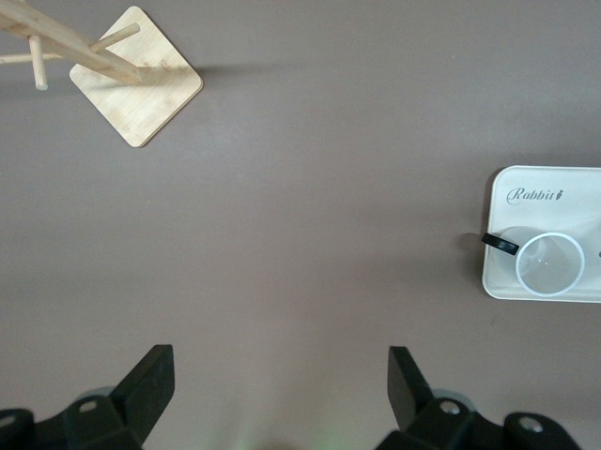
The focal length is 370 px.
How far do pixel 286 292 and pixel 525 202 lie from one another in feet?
1.376

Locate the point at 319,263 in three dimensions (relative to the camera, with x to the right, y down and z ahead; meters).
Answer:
(0.028, 0.059, 0.620)

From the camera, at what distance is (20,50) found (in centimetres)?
58.7

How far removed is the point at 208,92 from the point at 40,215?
367 mm

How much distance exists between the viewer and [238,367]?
65.8cm

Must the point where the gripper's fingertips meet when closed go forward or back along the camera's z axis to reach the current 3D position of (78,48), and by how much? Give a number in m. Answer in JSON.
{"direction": "forward", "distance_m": 0.255}

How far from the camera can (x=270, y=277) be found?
62.8 centimetres

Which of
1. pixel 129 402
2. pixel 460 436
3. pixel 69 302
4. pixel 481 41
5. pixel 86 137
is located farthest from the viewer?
pixel 69 302

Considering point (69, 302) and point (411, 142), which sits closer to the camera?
point (411, 142)

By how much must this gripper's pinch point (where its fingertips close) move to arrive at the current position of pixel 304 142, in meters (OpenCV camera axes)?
(0.012, -0.203, 0.425)

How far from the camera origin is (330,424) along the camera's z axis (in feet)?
2.190

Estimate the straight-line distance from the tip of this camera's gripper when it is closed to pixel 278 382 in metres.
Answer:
0.542

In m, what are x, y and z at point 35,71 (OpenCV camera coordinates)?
(-0.271, -0.159, 0.365)

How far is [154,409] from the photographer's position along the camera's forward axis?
132 mm

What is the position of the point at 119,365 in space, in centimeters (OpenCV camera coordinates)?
(-34.0, 25.3, 66.9)

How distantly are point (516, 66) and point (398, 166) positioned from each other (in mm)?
233

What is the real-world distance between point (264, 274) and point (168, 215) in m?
0.192

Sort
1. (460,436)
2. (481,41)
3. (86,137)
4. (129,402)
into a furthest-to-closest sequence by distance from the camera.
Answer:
(86,137) > (481,41) > (129,402) > (460,436)

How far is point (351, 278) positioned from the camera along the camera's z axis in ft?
2.038

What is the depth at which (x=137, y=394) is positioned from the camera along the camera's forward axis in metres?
0.118

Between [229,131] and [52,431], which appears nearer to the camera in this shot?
[52,431]

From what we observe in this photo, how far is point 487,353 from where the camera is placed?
63.1 centimetres

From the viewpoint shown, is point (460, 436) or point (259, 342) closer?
point (460, 436)

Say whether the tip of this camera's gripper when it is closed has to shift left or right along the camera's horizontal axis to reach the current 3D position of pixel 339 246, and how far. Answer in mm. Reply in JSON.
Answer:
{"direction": "right", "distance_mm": 71}

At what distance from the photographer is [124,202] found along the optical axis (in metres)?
0.619

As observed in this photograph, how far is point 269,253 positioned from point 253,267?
39 mm

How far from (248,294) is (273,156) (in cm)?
24.2
